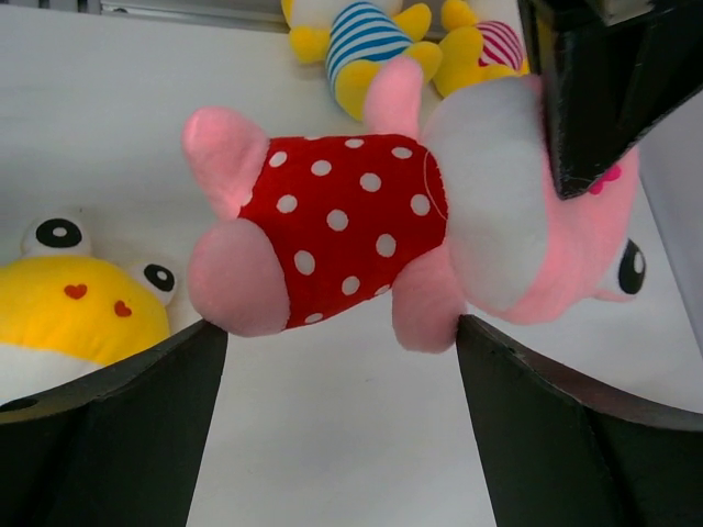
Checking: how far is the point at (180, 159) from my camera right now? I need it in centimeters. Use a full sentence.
Looking through the camera, the point at (180, 159) is about 36.5 centimeters away.

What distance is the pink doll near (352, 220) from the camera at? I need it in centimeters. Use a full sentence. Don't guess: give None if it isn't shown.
The photo places the pink doll near (352, 220) at a depth of 14.3 centimeters.

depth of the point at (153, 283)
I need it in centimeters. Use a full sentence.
The z-distance from the camera to the point at (153, 283) is 29.5 centimeters.

